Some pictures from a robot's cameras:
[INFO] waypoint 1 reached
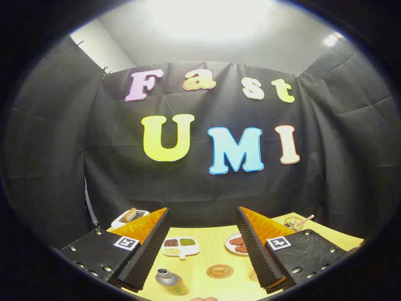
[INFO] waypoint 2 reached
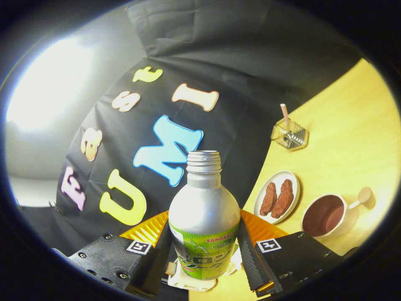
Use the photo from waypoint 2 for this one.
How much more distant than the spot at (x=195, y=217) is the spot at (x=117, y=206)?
494 millimetres

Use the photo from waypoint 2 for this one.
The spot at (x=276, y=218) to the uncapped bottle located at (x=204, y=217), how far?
324 millimetres

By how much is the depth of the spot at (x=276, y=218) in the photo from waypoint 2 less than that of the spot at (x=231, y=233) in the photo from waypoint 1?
255 millimetres

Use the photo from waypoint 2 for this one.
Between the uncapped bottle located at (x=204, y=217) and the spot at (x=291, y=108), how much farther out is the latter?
553 millimetres

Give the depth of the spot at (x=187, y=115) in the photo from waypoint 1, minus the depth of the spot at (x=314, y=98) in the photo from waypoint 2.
350 millimetres

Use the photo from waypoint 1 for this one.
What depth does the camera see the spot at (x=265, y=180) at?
709 millimetres

